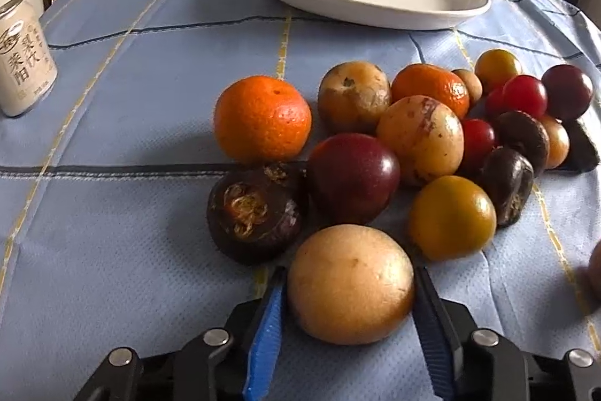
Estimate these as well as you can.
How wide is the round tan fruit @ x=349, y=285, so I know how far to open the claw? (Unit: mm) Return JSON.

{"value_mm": 43}

